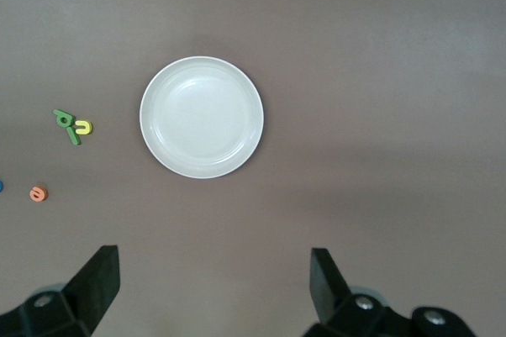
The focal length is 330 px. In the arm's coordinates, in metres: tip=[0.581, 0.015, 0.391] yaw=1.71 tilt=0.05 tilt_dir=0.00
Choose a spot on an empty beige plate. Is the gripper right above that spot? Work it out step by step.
Empty beige plate: pixel (202, 118)
Spot straight below the gripper: (231, 134)
Gap right in the picture ≈ -0.050 m
Gap up in the picture ≈ 0.028 m
Picture right, in the arm's axes = (cos(yaw), sin(yaw)) = (cos(1.71), sin(1.71)) = (-0.139, 0.990)
Picture up, in the arm's axes = (-sin(yaw), cos(yaw)) = (-0.990, -0.139)
Move = gap right × picture right + gap up × picture up = -0.050 × (-0.139, 0.990) + 0.028 × (-0.990, -0.139) = (-0.021, -0.053) m
Goal = tip + move = (0.581, 0.015) + (-0.021, -0.053) = (0.560, -0.038) m
Distance to move = √((-0.021)² + (-0.053)²) = 0.057 m
Lined up (within 0.02 m)? 0.057 ≥ 0.02, so no
